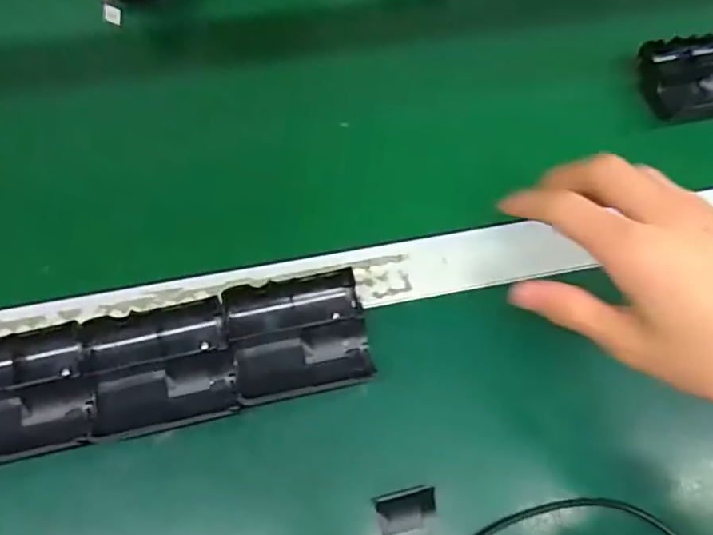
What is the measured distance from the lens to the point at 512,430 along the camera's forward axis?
353mm

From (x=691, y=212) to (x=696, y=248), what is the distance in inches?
1.12

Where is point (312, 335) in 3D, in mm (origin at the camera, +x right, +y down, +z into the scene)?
(-27, 40, 338)

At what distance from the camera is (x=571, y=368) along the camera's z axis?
353 mm

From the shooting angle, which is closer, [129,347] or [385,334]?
[129,347]

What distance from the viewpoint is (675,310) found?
25.3 centimetres

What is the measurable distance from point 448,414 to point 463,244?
0.359 ft

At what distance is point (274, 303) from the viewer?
1.118ft

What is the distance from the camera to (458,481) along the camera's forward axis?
1.154 ft

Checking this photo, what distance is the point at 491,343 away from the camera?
361 mm

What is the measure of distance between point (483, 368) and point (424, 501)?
0.090 meters

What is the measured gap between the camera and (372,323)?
1.187 feet

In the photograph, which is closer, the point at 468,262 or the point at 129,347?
the point at 129,347

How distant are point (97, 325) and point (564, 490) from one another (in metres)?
0.284

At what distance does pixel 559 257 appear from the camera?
14.43 inches

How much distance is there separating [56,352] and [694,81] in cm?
48.2

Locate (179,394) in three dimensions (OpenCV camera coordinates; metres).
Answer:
(-0.100, 0.072, 0.319)

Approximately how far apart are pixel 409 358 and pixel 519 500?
4.02 inches

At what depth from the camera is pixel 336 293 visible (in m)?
0.350

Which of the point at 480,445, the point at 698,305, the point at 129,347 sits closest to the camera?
the point at 698,305

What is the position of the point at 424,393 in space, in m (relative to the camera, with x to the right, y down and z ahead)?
(0.041, 0.078, 0.359)

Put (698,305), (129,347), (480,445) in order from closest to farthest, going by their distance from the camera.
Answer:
(698,305)
(129,347)
(480,445)

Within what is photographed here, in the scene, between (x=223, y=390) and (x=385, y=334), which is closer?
(x=223, y=390)
